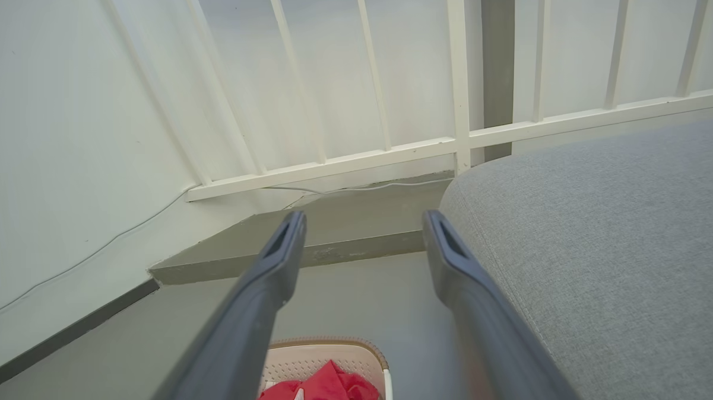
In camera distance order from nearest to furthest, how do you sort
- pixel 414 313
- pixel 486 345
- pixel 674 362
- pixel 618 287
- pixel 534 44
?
pixel 486 345
pixel 674 362
pixel 618 287
pixel 414 313
pixel 534 44

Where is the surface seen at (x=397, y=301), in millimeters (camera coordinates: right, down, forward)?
(95, 237, 673)

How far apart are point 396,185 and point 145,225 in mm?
788

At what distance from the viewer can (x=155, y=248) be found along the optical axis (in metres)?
0.896

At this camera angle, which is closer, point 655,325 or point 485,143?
point 655,325

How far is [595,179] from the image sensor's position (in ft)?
1.093

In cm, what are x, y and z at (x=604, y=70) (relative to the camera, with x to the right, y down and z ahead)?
(63.8, -33.3, 72.2)

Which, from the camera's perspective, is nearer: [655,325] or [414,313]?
[655,325]

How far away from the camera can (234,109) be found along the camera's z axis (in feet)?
2.556

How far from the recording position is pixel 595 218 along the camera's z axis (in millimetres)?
286

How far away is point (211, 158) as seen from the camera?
0.930 metres

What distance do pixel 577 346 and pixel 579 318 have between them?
0.072ft

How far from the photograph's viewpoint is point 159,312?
828 millimetres

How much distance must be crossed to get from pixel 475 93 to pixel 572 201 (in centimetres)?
76.3

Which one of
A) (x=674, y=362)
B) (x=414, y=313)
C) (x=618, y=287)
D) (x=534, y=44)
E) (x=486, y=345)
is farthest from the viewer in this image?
(x=534, y=44)

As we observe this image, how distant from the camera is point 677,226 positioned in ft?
0.793

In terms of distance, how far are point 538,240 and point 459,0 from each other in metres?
0.593

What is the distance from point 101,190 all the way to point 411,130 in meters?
0.928

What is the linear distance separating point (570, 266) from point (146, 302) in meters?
1.078

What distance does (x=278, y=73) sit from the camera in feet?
2.968

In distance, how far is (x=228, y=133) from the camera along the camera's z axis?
951 mm

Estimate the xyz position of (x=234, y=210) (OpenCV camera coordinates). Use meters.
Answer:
(-0.437, 0.039, 1.032)

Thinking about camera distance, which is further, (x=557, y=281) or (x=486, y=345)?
(x=557, y=281)
